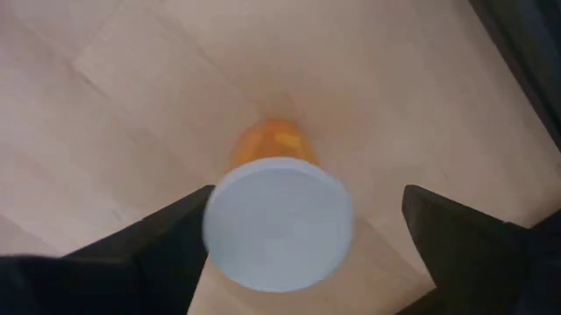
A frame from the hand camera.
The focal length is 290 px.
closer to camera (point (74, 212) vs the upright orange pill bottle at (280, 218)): the upright orange pill bottle at (280, 218)
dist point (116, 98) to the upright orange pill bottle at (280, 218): 10.3 centimetres
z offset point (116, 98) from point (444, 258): 5.1 centimetres
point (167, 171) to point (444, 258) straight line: 12.5 centimetres
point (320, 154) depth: 14.5 centimetres
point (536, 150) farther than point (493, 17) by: 2.5 centimetres
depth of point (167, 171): 14.6 centimetres
